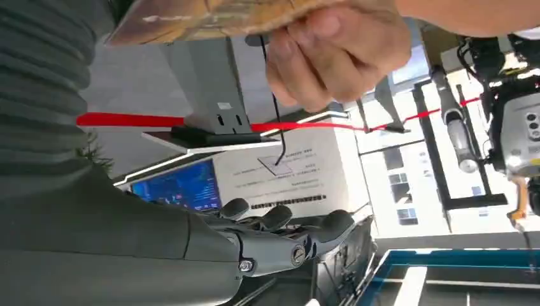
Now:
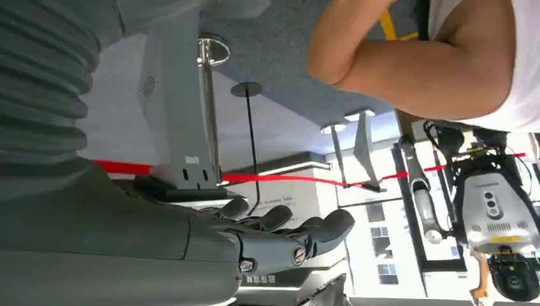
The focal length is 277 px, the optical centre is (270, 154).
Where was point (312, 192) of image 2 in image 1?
[332, 142]
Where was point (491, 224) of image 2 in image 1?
[532, 146]
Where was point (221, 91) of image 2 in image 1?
[236, 41]
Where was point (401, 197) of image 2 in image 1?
[423, 139]
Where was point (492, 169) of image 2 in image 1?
[535, 90]
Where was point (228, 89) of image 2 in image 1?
[243, 39]
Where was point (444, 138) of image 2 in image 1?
[482, 61]
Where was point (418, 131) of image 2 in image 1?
[449, 61]
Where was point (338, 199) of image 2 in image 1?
[358, 147]
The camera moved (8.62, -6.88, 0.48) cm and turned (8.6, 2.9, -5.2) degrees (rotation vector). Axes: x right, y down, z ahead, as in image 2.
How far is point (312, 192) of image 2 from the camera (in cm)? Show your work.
In image 1: (332, 142)
Lens distortion: small
Without the rotation = (332, 142) rotated by (-8.6, -2.9, 5.2) degrees = (317, 189)
Parallax in x = 317 − 312 = 5 px, too small to triangulate
Depth by eye ≈ 505.2 cm
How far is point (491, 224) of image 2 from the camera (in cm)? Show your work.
In image 1: (532, 146)
Lens distortion: small
Without the rotation = (532, 146) rotated by (-8.6, -2.9, 5.2) degrees = (508, 210)
Parallax in x = 508 − 491 = 17 px
Pixels from centre = 508 − 270 = 238 px
Depth = (focal length × move right − pixels from centre × move ahead) ÷ parallax = (277 × 8.62 − 238 × 0.48) ÷ 17 = (2387.74 − 114.24) ÷ 17 = 2273.5 ÷ 17 = 133.7 cm
